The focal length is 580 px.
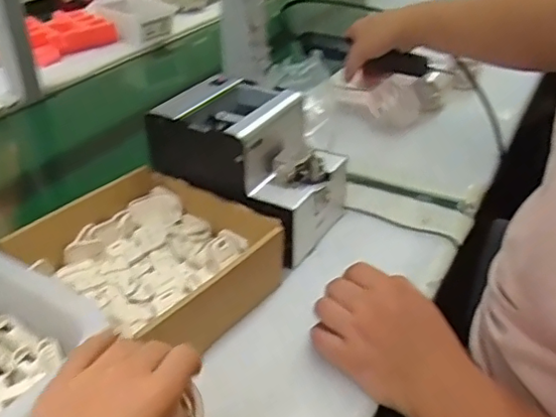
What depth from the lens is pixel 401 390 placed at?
449 millimetres

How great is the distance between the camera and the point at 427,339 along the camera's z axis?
45.4 cm

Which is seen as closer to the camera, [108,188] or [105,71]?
[108,188]

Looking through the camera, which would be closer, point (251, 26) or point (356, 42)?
point (251, 26)

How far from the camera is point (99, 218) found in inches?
23.87

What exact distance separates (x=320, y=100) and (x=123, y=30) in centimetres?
55.6

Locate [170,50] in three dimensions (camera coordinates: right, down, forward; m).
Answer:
(-0.232, -0.340, 1.250)

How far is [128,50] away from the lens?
1.203 metres

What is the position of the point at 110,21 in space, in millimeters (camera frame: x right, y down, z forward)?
(-349, -388, 1203)

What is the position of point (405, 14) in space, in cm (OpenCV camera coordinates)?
(17.1, -26.1, 77.8)

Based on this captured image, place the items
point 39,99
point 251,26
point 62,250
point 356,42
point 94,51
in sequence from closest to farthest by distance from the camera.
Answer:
point 62,250 < point 251,26 < point 356,42 < point 39,99 < point 94,51

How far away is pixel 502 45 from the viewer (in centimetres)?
69.8

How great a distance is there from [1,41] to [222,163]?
0.584 m

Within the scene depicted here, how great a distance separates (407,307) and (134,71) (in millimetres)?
962

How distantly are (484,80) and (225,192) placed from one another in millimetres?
592

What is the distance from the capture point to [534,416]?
1.313ft

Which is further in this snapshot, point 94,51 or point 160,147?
point 94,51

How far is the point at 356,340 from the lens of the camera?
470mm

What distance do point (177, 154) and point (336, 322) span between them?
24.5 centimetres

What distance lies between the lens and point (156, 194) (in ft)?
2.071

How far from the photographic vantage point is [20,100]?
0.976 meters

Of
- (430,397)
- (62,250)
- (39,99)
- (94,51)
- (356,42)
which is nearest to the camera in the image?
(430,397)

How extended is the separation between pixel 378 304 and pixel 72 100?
99.9 centimetres
